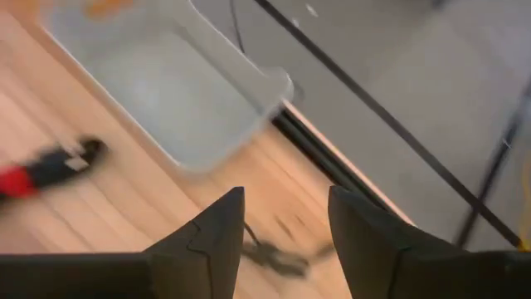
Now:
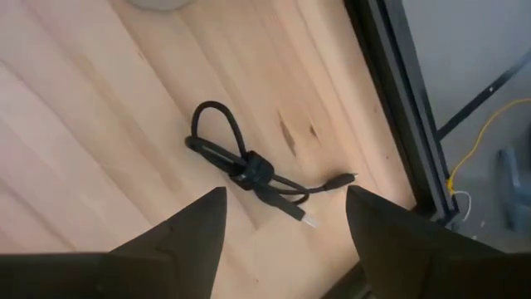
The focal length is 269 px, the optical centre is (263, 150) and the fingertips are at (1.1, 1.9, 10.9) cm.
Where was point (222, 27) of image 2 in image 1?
[232, 180]
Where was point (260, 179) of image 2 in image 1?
[270, 255]
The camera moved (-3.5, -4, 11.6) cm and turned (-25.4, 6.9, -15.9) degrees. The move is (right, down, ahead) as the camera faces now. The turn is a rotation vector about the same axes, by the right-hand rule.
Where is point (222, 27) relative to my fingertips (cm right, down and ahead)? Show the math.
Same point in image 1: (232, 180)
Lens distortion: small
Without the rotation = (232, 180) rotated by (25.4, -6.9, 15.9) degrees = (205, 42)
Shift in x = 205 - 222 = -17 px
Pixels from centre = 205 - 263 = -58 px
Depth = (focal length * move right - pixels from centre * move ahead) / shift = (269 * (-3.5) - (-58) * 11.6) / (-17) = (-941.5 - (-672.8)) / (-17) = -268.7 / (-17) = 15.8 cm
Right of the camera = (x - centre x) * depth / focal length = (222 - 263) * 15.8 / 269 = -2.4 cm
Down from the camera = (y - centre y) * depth / focal length = (27 - 150) * 15.8 / 269 = -7.2 cm
From the fingertips = (right, down, depth) - fingertips = (-2.4, -7.2, 15.8) - (1.1, 1.9, 10.9) = (-3.5, -9.1, 4.9) cm
Between the fingers? no
